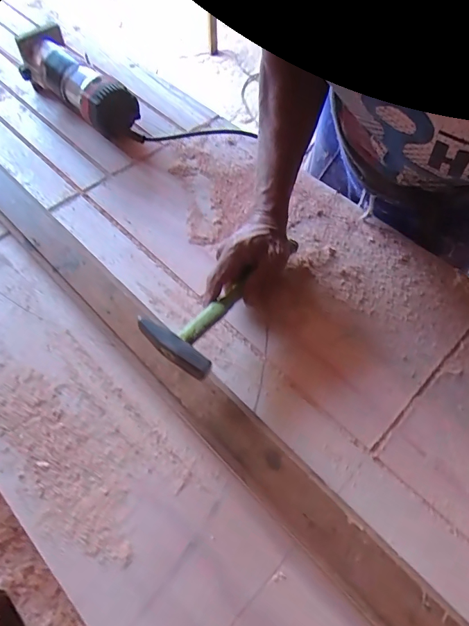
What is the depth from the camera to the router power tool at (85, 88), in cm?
68.7
